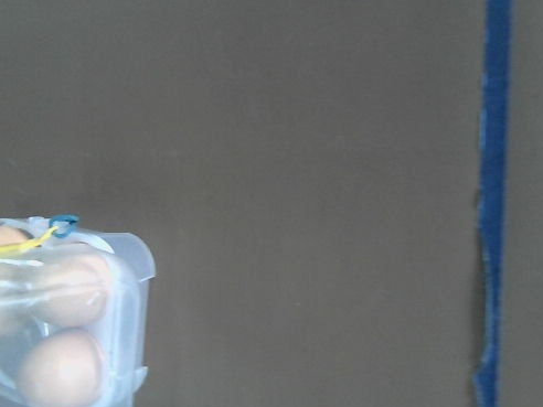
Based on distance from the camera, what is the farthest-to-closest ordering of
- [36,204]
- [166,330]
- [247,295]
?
[36,204]
[166,330]
[247,295]

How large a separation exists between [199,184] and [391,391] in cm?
13.9

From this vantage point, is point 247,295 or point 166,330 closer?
point 247,295

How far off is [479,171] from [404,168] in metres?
0.031

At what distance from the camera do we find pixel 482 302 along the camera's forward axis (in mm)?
213

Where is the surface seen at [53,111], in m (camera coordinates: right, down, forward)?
(-0.134, -0.056, 0.314)

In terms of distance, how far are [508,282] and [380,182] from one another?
67 mm

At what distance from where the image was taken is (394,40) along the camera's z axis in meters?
0.228

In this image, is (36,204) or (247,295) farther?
(36,204)

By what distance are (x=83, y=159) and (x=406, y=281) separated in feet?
0.653

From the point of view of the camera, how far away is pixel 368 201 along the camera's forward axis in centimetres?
23.3

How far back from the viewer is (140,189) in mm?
287

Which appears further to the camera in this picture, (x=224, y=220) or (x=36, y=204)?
(x=36, y=204)

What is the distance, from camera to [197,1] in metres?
0.270

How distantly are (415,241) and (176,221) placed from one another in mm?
127

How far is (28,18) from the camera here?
1.058ft

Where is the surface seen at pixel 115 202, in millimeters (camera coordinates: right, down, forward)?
(-90, -1, 294)

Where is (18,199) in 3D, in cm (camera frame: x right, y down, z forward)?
(-16.4, -0.3, 32.8)

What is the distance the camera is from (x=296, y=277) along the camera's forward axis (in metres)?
0.248

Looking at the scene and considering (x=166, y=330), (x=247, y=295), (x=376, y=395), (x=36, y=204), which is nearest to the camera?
(x=376, y=395)

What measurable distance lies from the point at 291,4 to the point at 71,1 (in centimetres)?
14.4

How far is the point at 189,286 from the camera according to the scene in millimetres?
274

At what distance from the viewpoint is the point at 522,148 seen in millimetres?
207
